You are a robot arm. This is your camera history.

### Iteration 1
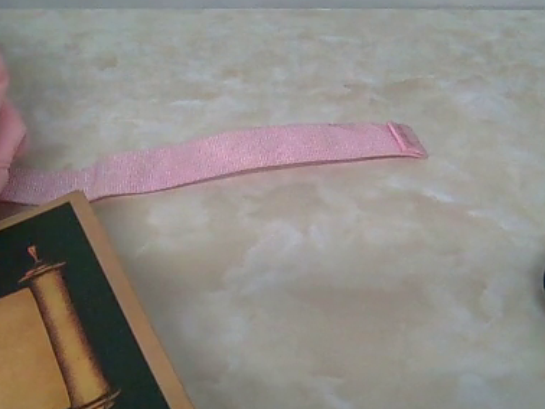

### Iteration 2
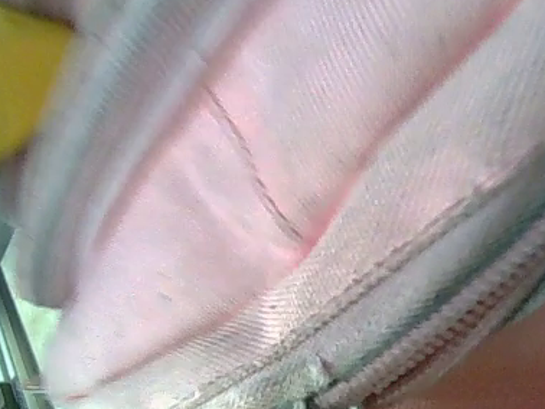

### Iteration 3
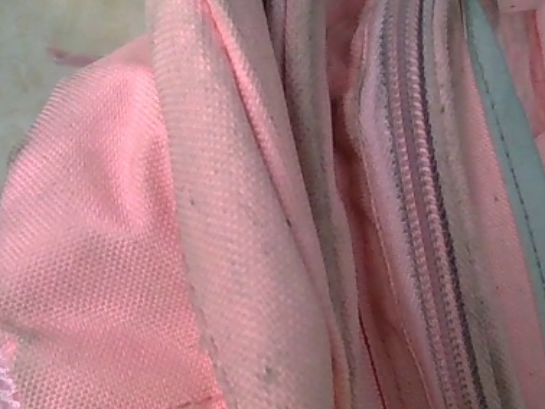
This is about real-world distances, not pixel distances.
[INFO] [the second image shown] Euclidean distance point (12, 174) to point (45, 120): 1.6cm
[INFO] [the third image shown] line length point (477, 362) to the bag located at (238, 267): 6.0cm

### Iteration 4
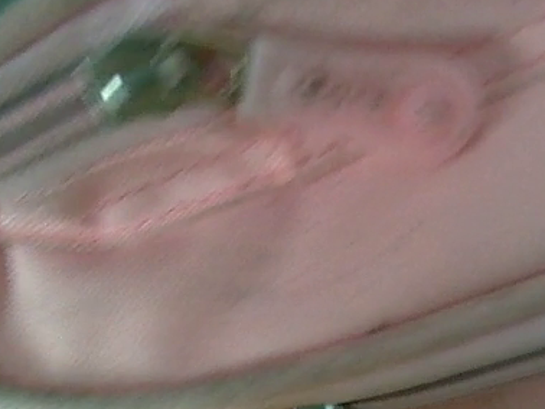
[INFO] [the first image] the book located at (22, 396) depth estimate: 17.6cm

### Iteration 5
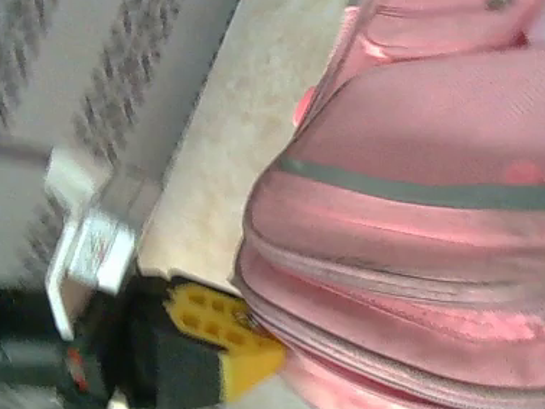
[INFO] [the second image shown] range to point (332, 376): 8.2cm
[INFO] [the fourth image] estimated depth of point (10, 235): 9.3cm
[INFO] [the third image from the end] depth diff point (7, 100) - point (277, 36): 23.2cm
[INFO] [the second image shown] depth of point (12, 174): 14.6cm
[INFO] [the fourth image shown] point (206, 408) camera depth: 8.3cm
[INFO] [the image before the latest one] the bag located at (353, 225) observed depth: 8.4cm
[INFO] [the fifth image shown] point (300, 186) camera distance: 30.9cm
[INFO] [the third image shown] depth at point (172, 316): 10.1cm
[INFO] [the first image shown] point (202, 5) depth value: 44.9cm
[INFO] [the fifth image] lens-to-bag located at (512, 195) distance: 22.0cm
